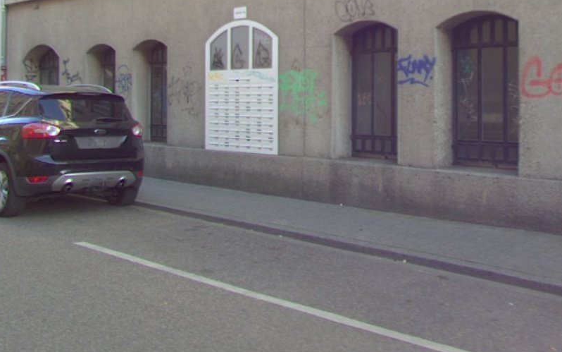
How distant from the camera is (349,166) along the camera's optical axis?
9251 millimetres

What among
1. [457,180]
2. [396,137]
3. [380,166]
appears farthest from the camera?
[396,137]

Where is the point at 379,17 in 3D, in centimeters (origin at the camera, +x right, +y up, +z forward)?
(125, 192, 865)

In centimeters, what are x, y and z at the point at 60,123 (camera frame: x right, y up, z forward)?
(-275, 68, 928)

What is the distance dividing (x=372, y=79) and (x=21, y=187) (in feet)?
15.6

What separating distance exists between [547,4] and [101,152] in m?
5.82

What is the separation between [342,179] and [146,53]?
5.58m

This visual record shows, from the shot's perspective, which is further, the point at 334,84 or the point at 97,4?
the point at 97,4

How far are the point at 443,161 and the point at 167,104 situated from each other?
6304 millimetres

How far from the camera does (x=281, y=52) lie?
10.1m

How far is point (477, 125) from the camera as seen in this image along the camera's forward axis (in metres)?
9.16

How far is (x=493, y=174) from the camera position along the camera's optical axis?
7.66 meters

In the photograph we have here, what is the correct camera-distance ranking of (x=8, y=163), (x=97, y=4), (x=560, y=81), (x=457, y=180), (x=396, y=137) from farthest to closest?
(x=97, y=4)
(x=396, y=137)
(x=8, y=163)
(x=457, y=180)
(x=560, y=81)

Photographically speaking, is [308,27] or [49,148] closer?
[49,148]

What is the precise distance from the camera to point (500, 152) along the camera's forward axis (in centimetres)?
927

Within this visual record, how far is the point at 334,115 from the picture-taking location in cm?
944

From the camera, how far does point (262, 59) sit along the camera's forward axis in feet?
34.4

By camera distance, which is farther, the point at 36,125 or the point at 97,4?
the point at 97,4

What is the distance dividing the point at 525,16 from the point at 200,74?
5884mm

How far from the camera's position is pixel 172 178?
1222 centimetres

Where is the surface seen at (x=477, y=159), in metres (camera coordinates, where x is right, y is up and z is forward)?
(2.35, 0.18, 8.25)

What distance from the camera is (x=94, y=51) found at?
14287 mm

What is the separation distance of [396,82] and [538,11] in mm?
3524
